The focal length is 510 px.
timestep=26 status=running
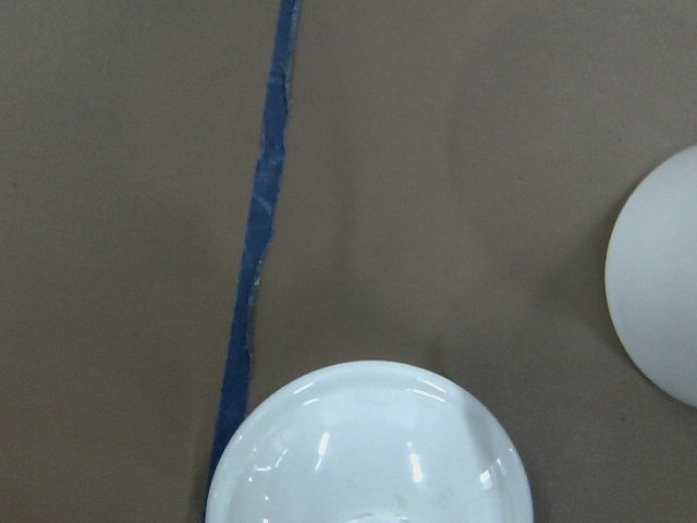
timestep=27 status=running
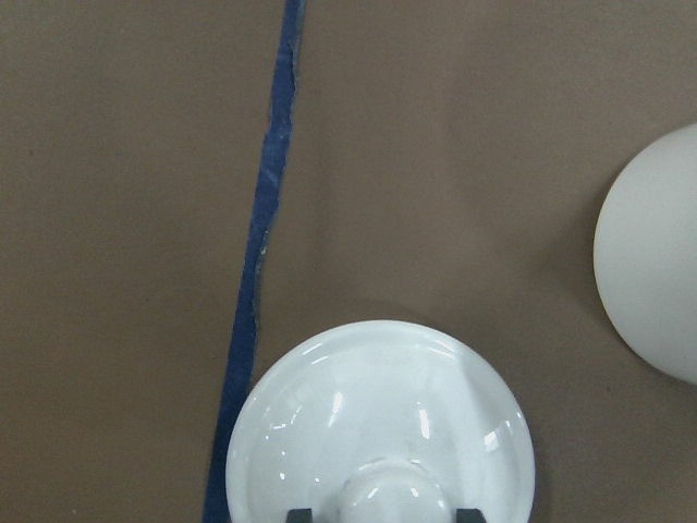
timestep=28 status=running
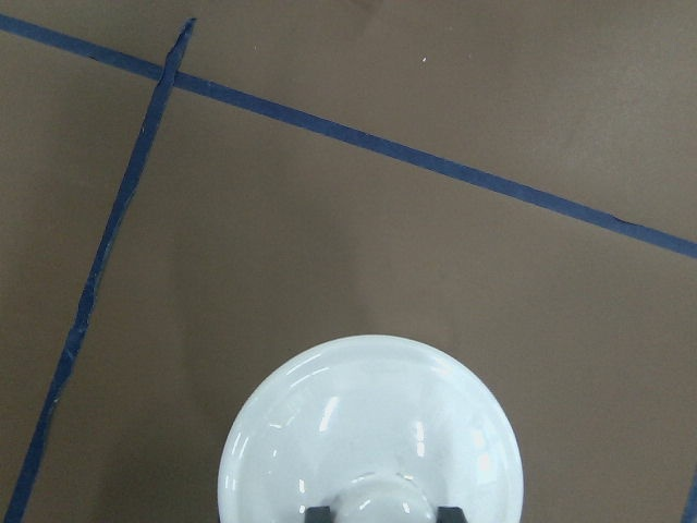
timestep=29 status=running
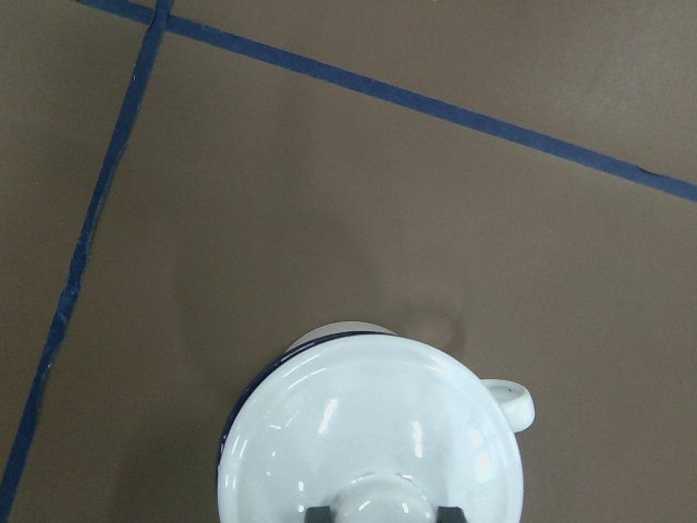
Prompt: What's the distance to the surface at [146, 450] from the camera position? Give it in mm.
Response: 283 millimeters

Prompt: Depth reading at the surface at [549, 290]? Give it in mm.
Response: 289 millimeters

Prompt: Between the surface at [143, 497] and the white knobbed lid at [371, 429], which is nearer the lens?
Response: the white knobbed lid at [371, 429]

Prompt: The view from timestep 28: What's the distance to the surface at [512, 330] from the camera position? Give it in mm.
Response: 314 millimeters

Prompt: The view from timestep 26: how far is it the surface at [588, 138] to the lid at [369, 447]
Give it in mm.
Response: 131 millimeters

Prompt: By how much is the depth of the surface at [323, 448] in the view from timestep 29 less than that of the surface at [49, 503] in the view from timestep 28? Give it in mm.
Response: 133 millimeters

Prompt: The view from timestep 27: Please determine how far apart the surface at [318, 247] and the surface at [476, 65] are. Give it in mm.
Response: 89 millimeters

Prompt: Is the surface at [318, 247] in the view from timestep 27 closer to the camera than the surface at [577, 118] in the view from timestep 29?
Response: yes

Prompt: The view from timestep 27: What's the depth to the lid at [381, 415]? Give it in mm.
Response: 167 millimeters

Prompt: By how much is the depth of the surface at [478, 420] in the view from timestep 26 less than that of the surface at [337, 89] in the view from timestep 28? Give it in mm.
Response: 146 millimeters

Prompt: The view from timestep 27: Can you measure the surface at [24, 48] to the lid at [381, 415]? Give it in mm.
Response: 180 millimeters

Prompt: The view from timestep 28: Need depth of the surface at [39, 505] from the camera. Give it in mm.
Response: 295 millimeters

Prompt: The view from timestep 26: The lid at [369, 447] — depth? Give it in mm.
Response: 163 millimeters

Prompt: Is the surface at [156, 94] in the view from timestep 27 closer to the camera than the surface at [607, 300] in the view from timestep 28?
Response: yes

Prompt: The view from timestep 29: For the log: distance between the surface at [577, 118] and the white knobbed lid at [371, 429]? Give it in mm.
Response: 223 millimeters

